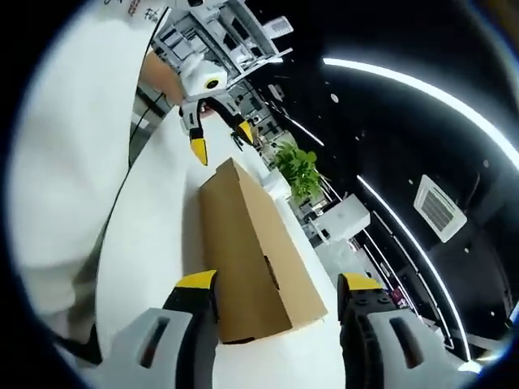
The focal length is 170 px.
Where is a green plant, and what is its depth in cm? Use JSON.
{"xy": [296, 164], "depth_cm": 83.4}
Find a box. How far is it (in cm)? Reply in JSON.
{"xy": [268, 296], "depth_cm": 14.6}
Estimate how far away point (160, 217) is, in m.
0.187
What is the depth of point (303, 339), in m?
0.266
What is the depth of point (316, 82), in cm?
304.1
